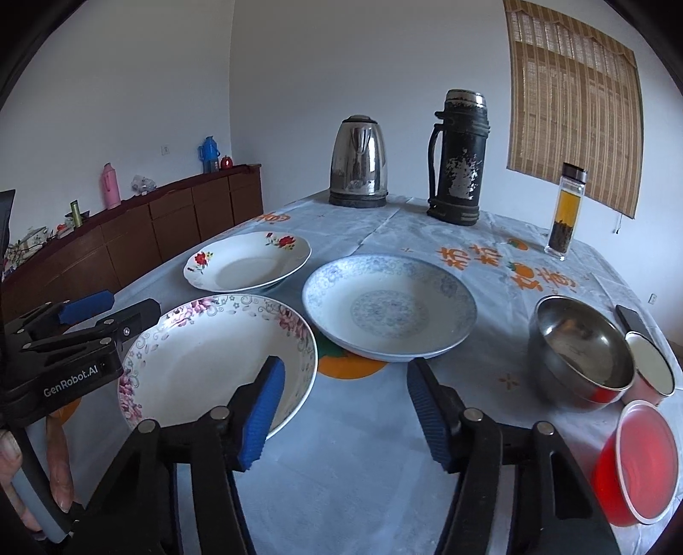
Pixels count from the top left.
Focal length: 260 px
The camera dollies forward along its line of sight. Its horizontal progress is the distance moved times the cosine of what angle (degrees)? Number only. 30
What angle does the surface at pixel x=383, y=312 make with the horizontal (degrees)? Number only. 2
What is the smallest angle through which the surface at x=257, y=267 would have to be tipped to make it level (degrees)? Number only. 1
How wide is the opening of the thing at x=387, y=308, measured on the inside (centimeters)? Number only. 16.6
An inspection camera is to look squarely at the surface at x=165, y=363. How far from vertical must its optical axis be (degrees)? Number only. 19
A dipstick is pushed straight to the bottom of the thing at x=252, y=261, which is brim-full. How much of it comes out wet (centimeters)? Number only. 2.4
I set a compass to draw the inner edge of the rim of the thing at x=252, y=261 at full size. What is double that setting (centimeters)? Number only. 15.6
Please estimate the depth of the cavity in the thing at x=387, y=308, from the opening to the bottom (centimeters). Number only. 2.7
